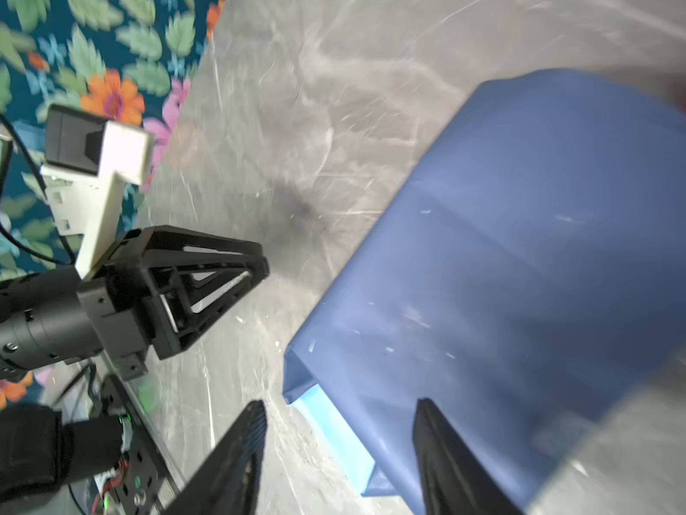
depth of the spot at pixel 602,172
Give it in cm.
Its depth is about 12cm.

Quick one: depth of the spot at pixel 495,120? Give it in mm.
It's about 151mm away.

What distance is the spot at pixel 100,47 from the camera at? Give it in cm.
Roughly 48cm.

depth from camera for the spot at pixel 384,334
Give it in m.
Roughly 0.16m.

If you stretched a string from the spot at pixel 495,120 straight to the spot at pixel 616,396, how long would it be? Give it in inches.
Around 5in, point to point.

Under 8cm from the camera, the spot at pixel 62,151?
No.

